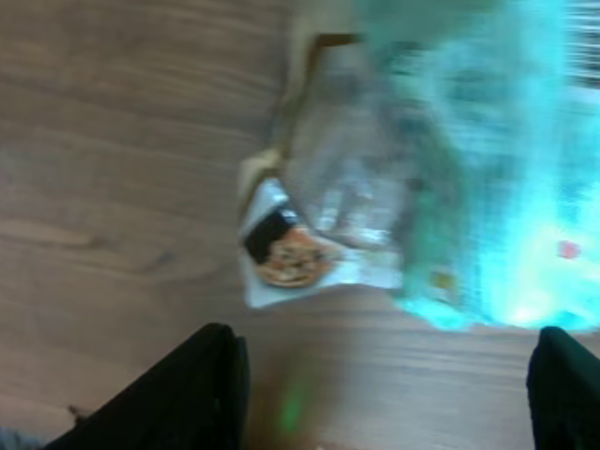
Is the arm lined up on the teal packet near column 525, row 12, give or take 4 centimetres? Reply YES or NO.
NO

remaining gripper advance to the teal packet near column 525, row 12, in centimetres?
about 5.2 centimetres

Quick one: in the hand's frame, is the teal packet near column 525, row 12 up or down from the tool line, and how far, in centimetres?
up 4.7 centimetres

